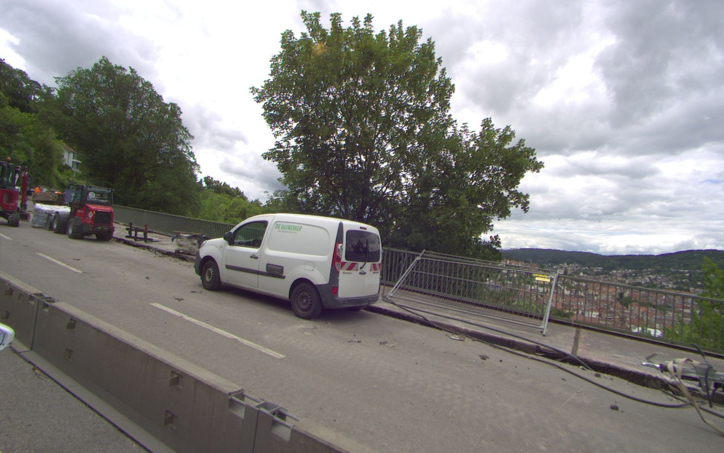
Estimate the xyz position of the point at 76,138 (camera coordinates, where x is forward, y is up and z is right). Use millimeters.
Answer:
(35545, 9008, -27430)

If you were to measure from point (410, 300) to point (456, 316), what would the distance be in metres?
1.14

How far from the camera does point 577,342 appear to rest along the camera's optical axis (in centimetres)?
701

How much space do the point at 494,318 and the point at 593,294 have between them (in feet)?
7.95

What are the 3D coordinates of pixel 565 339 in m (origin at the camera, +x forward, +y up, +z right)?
(7.03, -1.86, 3.81)

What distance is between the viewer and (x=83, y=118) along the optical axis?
111 ft

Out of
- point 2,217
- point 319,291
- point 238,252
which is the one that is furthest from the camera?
point 2,217

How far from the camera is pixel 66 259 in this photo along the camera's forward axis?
9308 mm

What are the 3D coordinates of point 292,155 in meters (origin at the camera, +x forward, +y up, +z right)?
(16.73, 3.49, -3.20)

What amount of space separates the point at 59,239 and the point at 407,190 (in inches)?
517

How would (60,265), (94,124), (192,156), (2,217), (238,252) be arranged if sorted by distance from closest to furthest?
(238,252) < (60,265) < (2,217) < (94,124) < (192,156)

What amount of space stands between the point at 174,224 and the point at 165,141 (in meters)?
23.3

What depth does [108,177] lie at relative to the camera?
3641cm

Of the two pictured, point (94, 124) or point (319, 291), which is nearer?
point (319, 291)

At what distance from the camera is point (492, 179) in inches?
472

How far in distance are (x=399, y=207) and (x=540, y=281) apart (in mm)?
8047

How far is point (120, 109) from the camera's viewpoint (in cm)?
3313

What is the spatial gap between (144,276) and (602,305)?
1033 cm

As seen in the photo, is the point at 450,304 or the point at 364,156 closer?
the point at 450,304

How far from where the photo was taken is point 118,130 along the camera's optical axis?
34.0 meters

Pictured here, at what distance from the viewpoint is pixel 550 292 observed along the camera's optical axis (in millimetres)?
8457

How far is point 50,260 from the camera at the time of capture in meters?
8.93

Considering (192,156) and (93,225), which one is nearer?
(93,225)
